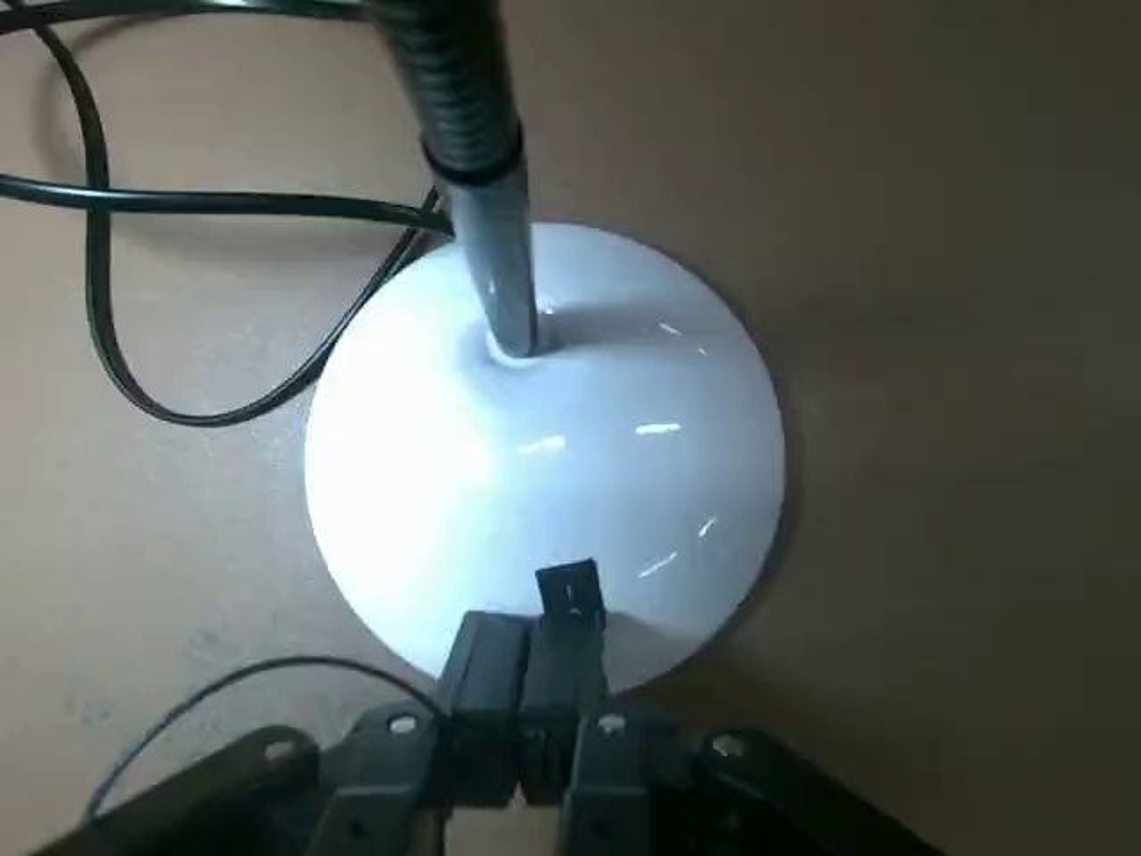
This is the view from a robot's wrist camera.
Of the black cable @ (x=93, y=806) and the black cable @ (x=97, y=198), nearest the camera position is the black cable @ (x=97, y=198).
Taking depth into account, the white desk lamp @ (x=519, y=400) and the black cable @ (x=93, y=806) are 0.173m apart.
